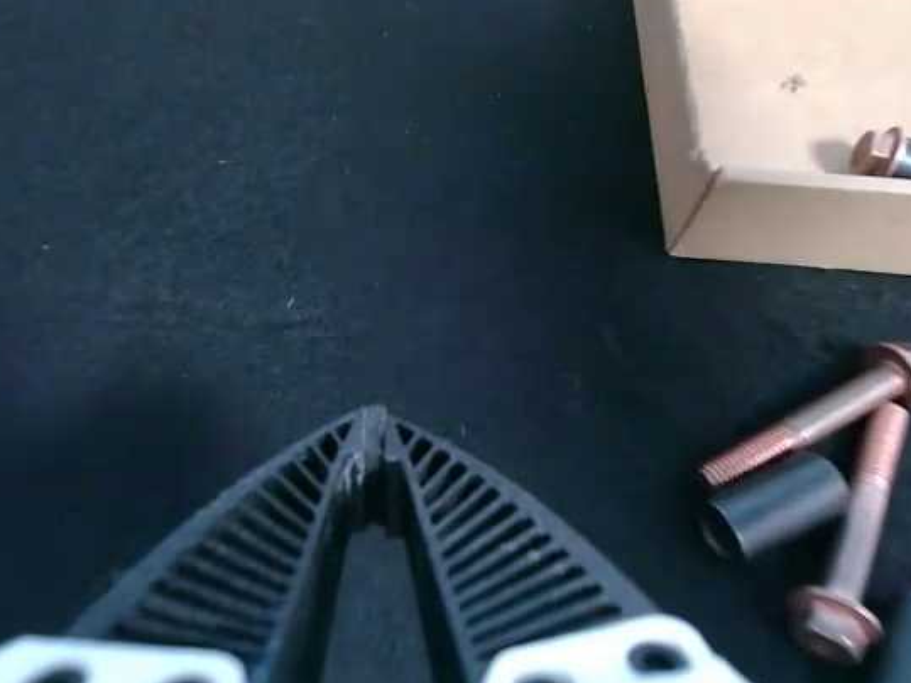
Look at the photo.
Input: To move the bolts at (822, 415) farther from the frame's centre, would a left or right pan of the camera help?
[a] right [b] left
Output: [b] left
Input: Which side edge of the image, right or left, would the bolts at (822, 415) reach if pushed sideways along the longest route out?
[a] left [b] right
Output: [a] left
